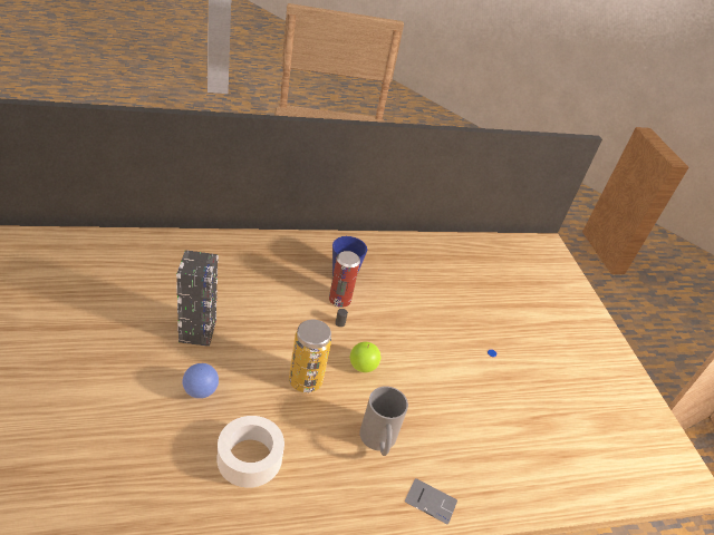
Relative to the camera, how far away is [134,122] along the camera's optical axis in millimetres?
1388

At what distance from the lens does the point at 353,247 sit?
1536mm

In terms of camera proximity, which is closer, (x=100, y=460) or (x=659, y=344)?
(x=100, y=460)

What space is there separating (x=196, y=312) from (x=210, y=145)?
1.385 ft

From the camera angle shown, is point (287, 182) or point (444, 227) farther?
point (444, 227)

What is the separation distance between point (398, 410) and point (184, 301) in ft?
1.520

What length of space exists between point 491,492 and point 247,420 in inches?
18.54

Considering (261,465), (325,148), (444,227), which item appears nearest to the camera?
(261,465)

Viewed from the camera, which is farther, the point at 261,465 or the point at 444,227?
the point at 444,227

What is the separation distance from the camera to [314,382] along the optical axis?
1.251 m

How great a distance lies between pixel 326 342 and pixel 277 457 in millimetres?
222

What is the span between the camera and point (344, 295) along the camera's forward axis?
4.721 feet

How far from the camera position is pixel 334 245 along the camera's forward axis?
58.96 inches

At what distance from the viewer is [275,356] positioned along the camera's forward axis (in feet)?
4.367

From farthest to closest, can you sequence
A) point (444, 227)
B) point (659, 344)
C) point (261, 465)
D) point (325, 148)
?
1. point (659, 344)
2. point (444, 227)
3. point (325, 148)
4. point (261, 465)

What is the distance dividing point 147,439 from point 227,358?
231 mm

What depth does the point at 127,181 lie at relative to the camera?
1485 mm

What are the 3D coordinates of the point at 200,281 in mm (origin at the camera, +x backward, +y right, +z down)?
(-1200, -295, 26)

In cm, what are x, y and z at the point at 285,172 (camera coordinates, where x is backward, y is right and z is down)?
(-154.6, -17.5, -23.2)

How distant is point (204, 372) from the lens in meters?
1.190

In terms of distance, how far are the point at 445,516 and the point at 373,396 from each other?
247 mm

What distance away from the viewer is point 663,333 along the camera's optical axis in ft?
8.359

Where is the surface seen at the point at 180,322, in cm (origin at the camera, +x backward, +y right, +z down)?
(-127.6, -35.3, 11.0)
